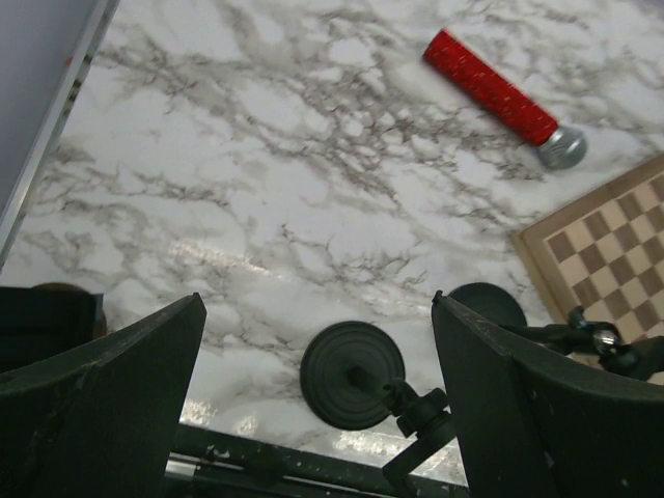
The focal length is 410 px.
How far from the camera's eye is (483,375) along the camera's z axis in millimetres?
99

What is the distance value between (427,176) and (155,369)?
0.43 meters

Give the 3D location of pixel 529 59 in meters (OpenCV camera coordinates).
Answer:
(0.263, -0.263, 0.544)

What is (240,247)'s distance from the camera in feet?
1.42

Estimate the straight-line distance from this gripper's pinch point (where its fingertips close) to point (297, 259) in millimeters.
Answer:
294

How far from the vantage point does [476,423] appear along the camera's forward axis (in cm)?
10.4

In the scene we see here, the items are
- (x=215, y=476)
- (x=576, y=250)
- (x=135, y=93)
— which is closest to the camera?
(x=215, y=476)

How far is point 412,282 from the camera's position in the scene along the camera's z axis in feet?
1.51

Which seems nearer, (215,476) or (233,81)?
(215,476)

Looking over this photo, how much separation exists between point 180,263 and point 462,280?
12.34 inches

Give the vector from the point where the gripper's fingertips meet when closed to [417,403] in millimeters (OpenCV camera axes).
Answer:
(55, 69, 88)

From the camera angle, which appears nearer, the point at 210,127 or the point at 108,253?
the point at 108,253

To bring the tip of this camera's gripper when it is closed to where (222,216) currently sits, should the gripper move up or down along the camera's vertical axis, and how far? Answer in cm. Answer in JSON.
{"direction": "up", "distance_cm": 5.9}

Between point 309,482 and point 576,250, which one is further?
point 576,250

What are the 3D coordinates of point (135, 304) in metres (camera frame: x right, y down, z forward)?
(-0.199, 0.050, 0.403)

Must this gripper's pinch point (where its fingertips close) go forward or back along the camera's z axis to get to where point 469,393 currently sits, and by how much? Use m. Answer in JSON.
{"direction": "back", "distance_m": 0.040}

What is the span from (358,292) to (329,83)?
249 mm

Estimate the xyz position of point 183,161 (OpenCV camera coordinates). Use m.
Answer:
(-0.163, -0.099, 0.434)

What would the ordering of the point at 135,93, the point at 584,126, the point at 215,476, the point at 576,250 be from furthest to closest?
the point at 584,126
the point at 576,250
the point at 135,93
the point at 215,476

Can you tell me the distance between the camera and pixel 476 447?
0.344 ft

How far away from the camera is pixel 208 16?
0.47 m

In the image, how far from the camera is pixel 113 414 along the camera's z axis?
89 mm

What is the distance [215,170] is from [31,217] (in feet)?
0.60

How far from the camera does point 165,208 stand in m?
0.42

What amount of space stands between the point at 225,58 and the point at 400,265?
309 millimetres

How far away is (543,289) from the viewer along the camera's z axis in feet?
1.57

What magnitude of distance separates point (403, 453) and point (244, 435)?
22.9cm
